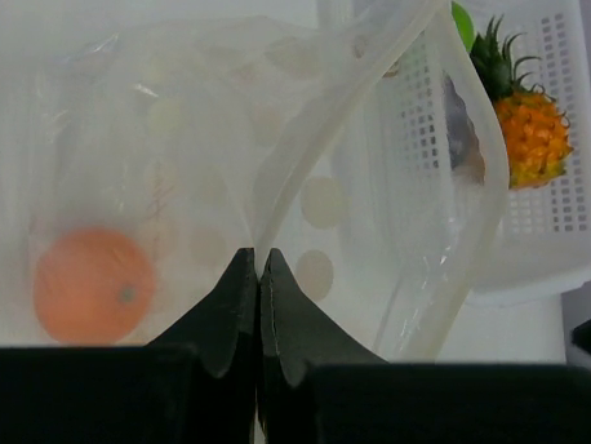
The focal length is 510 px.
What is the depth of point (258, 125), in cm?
42.3
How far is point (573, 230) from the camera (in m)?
0.565
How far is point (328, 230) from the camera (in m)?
0.469
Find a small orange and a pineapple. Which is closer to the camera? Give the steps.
Small orange: at (96, 283), depth ≈ 35.0 cm
Pineapple: at (534, 125), depth ≈ 50.3 cm
Compare the depths: 35.0 < 50.3
Closer to the camera: small orange
